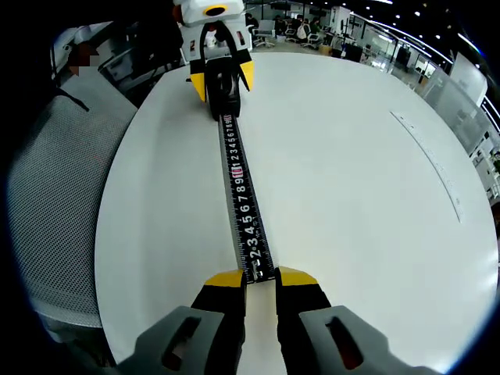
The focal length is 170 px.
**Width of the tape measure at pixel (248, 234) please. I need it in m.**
0.026 meters.

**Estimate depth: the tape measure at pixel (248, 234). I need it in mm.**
130 millimeters.

